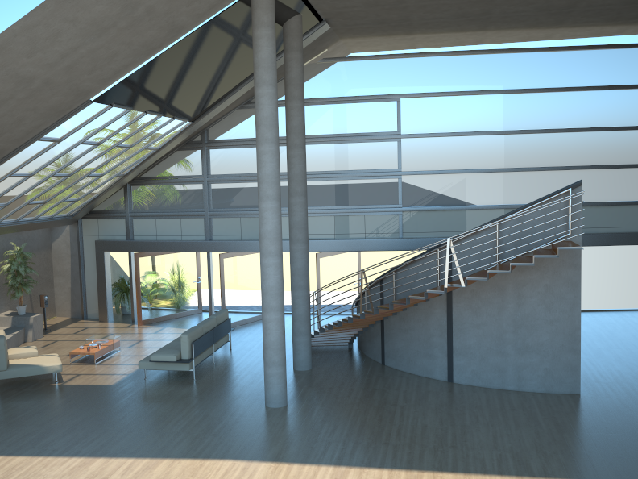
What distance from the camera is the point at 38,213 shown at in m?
17.1

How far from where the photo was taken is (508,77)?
1737 centimetres

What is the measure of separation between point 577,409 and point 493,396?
4.47 ft

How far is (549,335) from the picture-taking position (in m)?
12.4

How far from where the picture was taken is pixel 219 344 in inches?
607

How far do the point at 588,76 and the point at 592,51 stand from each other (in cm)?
58

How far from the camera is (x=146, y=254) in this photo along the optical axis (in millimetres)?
19060

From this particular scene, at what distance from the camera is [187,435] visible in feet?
35.0

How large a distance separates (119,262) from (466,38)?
22.3 m

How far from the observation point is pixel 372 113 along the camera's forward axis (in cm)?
1756

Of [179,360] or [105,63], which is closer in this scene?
[105,63]

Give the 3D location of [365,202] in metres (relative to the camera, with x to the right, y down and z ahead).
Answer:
(1.14, -0.91, 17.78)

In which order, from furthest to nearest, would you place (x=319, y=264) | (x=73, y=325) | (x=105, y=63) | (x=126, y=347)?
(x=73, y=325) → (x=319, y=264) → (x=126, y=347) → (x=105, y=63)

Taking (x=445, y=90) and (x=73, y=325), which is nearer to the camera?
(x=445, y=90)

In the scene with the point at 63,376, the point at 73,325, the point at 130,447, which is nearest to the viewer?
the point at 130,447

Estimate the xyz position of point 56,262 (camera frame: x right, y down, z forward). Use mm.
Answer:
(-7612, 666, 20397)

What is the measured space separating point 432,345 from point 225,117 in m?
8.34

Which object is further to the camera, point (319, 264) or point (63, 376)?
point (319, 264)

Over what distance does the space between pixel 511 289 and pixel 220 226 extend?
27.9 feet

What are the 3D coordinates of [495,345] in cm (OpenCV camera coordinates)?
(310, 186, 1271)

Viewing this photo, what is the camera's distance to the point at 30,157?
13.0 meters

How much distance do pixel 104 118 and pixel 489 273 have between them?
748 cm

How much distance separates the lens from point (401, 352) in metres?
14.0
